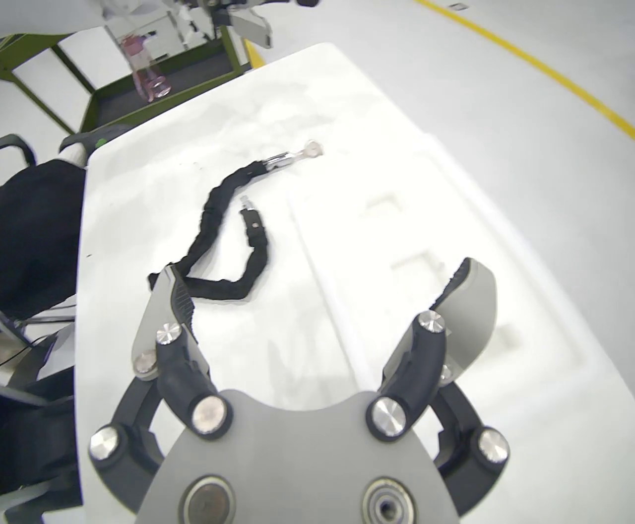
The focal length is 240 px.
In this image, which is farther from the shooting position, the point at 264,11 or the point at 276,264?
the point at 264,11

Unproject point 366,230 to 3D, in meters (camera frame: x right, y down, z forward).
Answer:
(0.069, -0.028, 0.275)

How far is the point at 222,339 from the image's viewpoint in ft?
0.97

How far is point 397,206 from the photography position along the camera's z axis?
0.28 metres

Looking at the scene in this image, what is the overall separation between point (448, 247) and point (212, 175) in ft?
1.22

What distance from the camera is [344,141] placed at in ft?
1.24

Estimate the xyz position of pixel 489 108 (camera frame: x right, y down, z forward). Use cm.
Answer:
(94.4, -75.4, 112.6)

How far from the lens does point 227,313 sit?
1.007 feet

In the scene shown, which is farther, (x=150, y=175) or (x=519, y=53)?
(x=519, y=53)

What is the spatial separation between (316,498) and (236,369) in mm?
263

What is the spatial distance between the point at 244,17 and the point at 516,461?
0.49 meters

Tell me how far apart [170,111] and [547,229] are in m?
1.29

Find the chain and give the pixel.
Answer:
(219, 197)

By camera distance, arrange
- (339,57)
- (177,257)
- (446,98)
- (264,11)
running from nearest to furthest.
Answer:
(177,257) → (339,57) → (446,98) → (264,11)

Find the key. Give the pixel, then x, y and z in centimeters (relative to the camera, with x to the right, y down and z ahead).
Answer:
(313, 148), at (1.2, -17.4, 38.3)

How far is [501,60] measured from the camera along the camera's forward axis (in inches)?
49.91

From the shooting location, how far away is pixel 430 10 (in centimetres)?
162.0

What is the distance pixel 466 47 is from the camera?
4.471 feet

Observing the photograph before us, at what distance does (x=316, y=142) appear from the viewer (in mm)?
386
